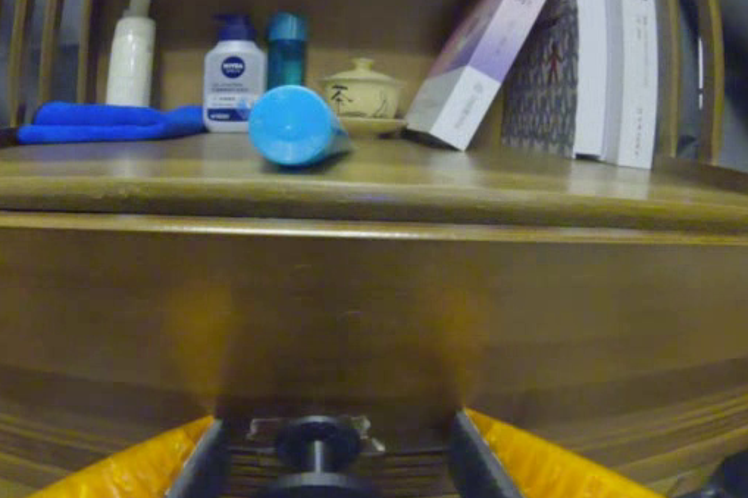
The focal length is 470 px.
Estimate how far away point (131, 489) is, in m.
0.092
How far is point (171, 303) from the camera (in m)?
0.130
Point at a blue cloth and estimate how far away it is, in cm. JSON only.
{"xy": [66, 124], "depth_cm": 32.6}
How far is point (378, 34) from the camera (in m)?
0.454
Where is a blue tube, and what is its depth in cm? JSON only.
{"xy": [296, 128], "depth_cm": 16.4}
